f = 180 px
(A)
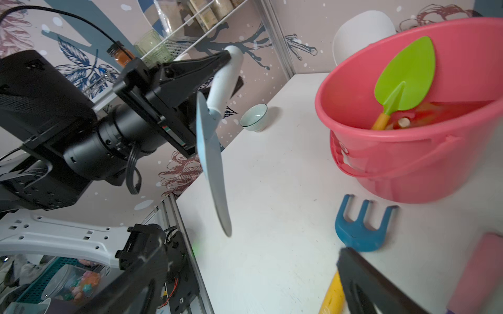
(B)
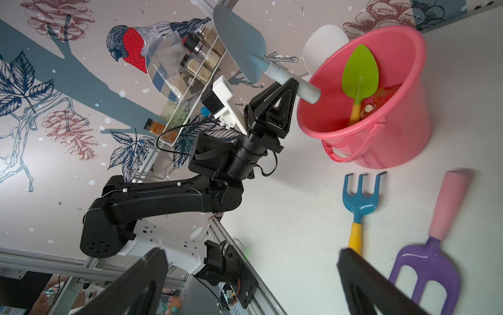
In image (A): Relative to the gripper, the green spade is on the right.
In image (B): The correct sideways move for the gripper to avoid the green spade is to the left.
